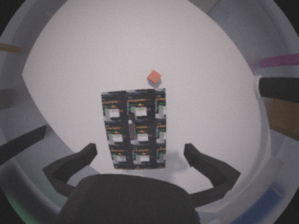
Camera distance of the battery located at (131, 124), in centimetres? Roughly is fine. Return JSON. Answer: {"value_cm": 19}
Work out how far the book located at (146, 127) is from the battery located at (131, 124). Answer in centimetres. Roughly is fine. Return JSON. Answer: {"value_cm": 3}
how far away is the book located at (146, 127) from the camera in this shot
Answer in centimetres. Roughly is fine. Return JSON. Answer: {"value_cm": 21}
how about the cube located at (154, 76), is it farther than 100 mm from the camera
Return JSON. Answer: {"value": true}
